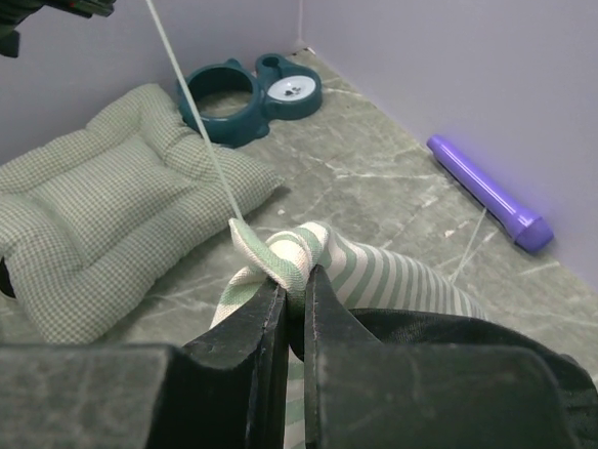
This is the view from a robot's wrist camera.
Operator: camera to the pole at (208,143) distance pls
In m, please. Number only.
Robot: 0.621
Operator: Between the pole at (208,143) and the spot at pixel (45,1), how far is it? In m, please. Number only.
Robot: 0.353
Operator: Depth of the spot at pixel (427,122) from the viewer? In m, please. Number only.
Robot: 0.661
